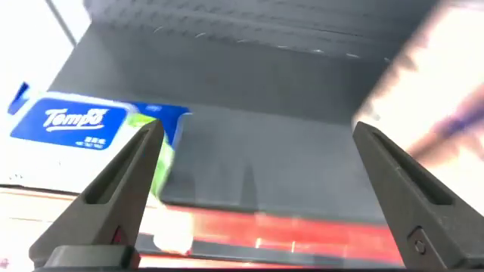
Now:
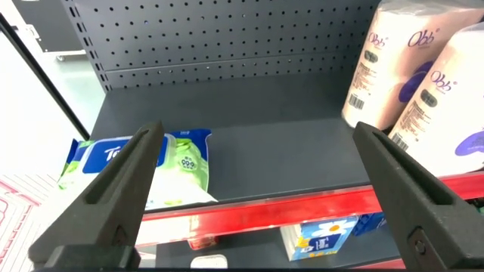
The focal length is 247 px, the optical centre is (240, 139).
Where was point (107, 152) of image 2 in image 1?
[48, 113]
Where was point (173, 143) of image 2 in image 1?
[132, 121]
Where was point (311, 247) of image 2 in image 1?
hidden
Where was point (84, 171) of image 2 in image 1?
[14, 134]
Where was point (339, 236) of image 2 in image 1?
hidden
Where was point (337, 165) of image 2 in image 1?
[325, 184]
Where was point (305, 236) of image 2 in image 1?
hidden
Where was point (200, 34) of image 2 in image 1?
out of view
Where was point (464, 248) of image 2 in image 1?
on the gripper
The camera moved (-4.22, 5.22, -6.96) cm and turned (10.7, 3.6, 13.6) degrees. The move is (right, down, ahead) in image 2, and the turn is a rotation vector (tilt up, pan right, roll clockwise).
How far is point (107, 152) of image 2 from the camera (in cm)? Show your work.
Same point in image 1: (48, 113)
Lens distortion: small
With the camera's turn undone = (48, 113) rotated by (-10.7, -3.6, -13.6) degrees = (23, 210)
Shift in x = 23 − 107 = -84 px
Pixels from centre = 23 − 240 = -217 px
Depth = (focal length × move right − pixels from centre × move ahead) ÷ shift = (247 × (-4.22) − (-217) × (-6.96)) ÷ (-84) = (-1042.34 − 1510.32) ÷ (-84) = -2552.66 ÷ (-84) = 30.4 cm
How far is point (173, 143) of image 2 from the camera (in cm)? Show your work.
Same point in image 1: (132, 121)
Lens distortion: small
With the camera's turn undone = (132, 121) rotated by (-10.7, -3.6, -13.6) degrees = (116, 196)
Shift in x = 116 − 173 = -57 px
Pixels from centre = 116 − 240 = -124 px
Depth = (focal length × move right − pixels from centre × move ahead) ÷ shift = (247 × (-4.22) − (-124) × (-6.96)) ÷ (-57) = (-1042.34 − 863.04) ÷ (-57) = -1905.38 ÷ (-57) = 33.4 cm
